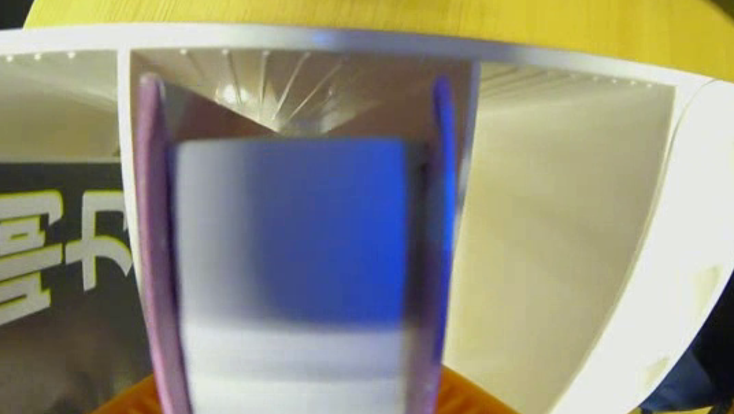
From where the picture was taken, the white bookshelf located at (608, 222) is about 0.158 metres away.
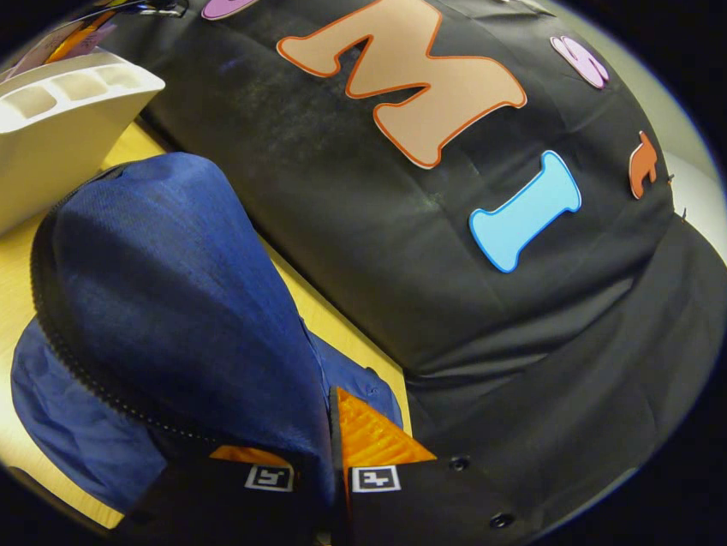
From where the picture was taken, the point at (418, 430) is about 0.741 metres away.
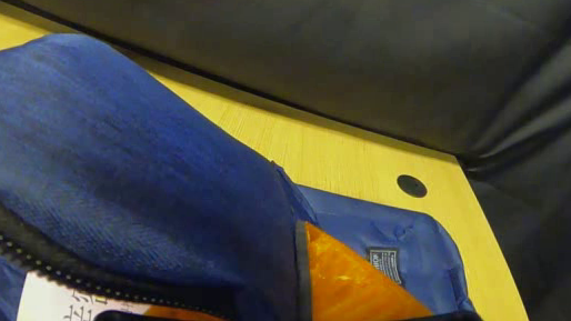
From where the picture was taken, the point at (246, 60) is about 0.503 metres away.
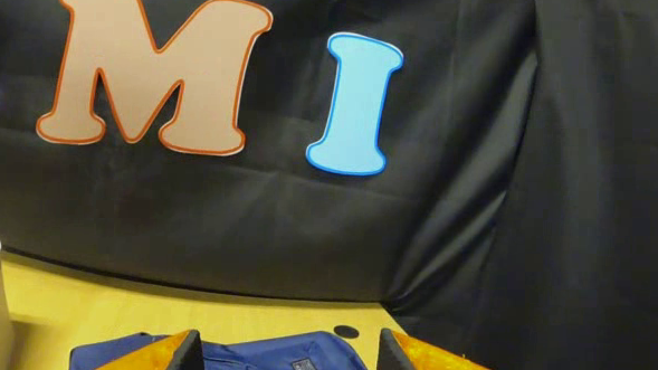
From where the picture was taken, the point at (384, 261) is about 0.797 metres away.
